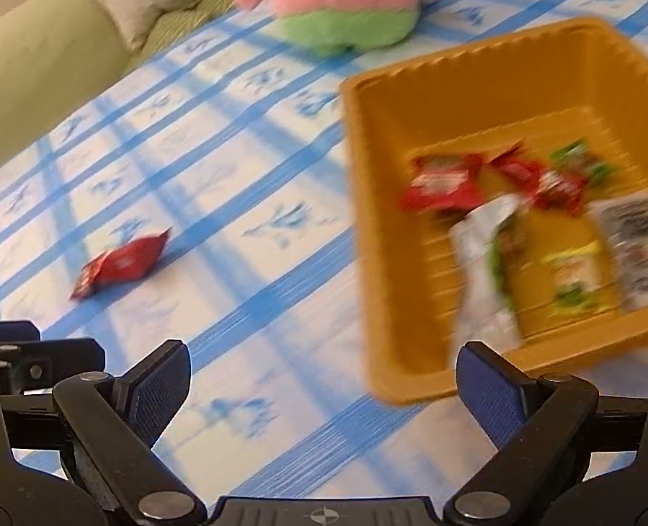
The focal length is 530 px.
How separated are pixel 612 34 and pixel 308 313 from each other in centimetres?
29.0

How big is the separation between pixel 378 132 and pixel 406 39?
22.8 cm

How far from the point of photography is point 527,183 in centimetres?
31.8

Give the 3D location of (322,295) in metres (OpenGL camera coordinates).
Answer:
(-0.001, -0.021, -0.345)

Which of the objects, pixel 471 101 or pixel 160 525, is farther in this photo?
pixel 471 101

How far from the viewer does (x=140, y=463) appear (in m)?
0.07

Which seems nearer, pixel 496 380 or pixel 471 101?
pixel 496 380

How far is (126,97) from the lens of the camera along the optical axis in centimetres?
70.8

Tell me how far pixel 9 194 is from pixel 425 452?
63.9 centimetres

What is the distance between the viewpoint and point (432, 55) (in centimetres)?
37.2

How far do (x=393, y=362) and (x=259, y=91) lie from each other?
1.421 ft

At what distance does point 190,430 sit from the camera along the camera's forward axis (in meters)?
0.30

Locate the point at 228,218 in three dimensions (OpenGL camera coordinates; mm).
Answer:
(-78, 36, -436)

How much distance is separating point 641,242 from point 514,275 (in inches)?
3.01

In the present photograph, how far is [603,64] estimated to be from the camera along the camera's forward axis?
335mm

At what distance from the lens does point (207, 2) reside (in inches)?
50.10

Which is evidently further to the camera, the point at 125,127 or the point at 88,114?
the point at 88,114

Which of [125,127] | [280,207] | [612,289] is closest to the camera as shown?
[612,289]

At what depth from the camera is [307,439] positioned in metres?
0.28

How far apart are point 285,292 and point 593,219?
0.20 meters

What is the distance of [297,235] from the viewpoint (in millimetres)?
392

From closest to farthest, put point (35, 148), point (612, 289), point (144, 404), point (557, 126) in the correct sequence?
1. point (144, 404)
2. point (612, 289)
3. point (557, 126)
4. point (35, 148)

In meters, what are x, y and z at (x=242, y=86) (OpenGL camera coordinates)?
(-0.094, 0.201, -0.591)
